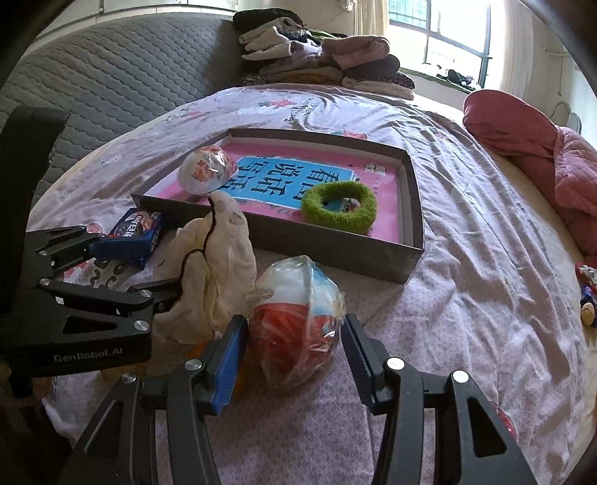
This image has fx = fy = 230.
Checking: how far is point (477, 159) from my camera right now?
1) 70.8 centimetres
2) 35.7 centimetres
2
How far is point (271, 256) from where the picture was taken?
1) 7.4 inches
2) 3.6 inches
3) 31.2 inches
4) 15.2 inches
1
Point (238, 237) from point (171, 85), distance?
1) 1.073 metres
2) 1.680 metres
1
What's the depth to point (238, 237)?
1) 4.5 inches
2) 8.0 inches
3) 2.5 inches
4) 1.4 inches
1
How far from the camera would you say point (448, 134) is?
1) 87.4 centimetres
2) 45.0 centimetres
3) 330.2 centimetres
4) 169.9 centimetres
2
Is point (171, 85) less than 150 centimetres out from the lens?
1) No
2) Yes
2
